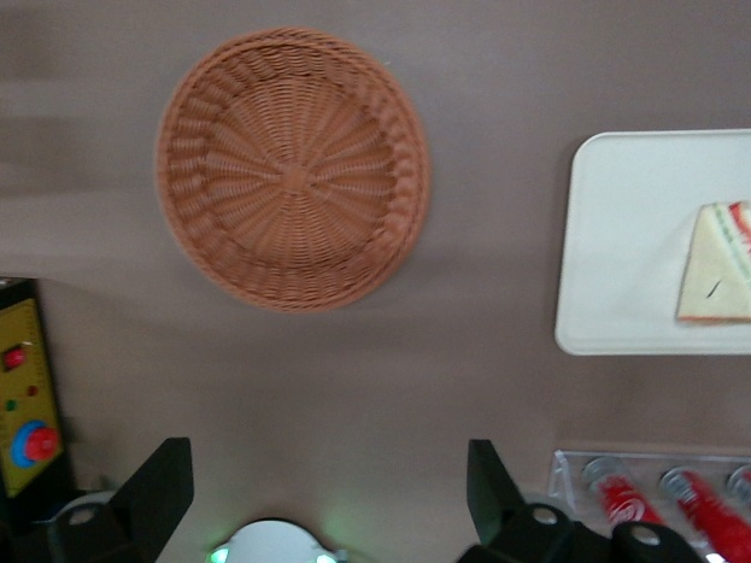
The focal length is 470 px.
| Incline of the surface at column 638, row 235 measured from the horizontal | 0° |
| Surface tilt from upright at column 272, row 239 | 89° |
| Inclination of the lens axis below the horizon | 74° |
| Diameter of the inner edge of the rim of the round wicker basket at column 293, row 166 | 0.275 meters |
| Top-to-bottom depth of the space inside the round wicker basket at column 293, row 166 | 0.047 meters |
